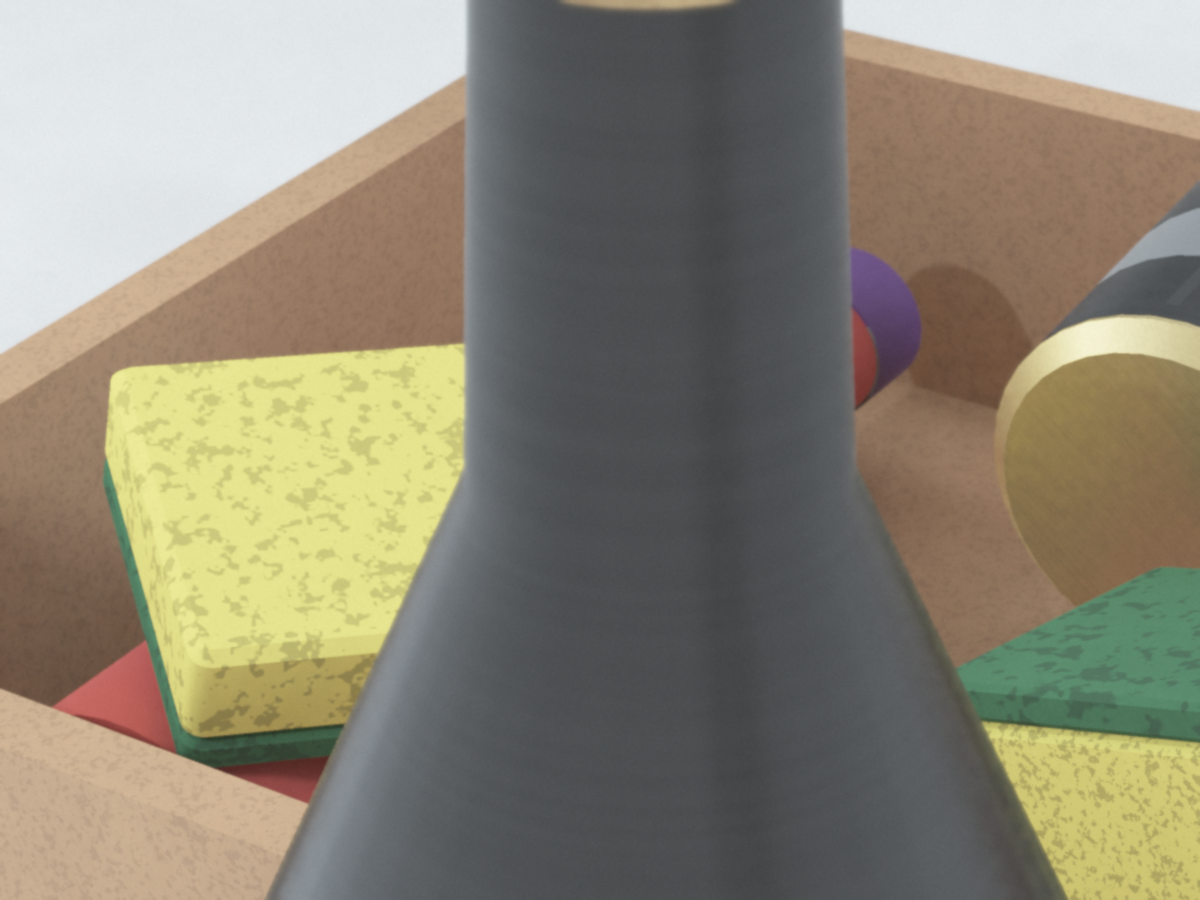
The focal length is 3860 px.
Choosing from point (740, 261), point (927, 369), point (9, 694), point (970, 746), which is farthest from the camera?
point (927, 369)

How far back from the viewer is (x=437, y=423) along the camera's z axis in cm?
62.7

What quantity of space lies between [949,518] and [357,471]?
190mm

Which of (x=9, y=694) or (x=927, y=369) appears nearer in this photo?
(x=9, y=694)

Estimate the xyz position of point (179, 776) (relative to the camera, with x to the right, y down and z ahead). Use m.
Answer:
(-0.062, 0.048, 0.567)

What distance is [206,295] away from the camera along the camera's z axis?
2.333 feet

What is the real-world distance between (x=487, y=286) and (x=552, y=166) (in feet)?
0.047

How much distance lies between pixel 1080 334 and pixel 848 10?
411mm

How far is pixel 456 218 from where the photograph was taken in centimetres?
77.7

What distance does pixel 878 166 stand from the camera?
80.0 centimetres

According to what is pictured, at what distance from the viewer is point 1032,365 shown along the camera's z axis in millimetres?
615

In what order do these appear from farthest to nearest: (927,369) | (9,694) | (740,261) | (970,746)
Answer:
(927,369), (9,694), (970,746), (740,261)

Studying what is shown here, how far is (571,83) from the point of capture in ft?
0.929

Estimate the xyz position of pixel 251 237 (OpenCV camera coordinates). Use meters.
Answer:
(-0.065, -0.040, 0.724)

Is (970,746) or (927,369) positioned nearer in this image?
(970,746)

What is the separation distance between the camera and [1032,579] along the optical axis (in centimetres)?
75.0

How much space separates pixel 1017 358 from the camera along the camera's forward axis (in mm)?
801

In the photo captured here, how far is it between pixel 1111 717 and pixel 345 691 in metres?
0.121

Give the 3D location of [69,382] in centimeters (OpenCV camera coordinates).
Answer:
(-9.4, -1.2, 68.3)

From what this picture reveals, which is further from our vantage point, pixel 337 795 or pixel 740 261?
pixel 337 795

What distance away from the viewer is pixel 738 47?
0.925ft

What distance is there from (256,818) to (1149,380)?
0.156 metres

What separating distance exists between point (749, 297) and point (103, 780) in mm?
294
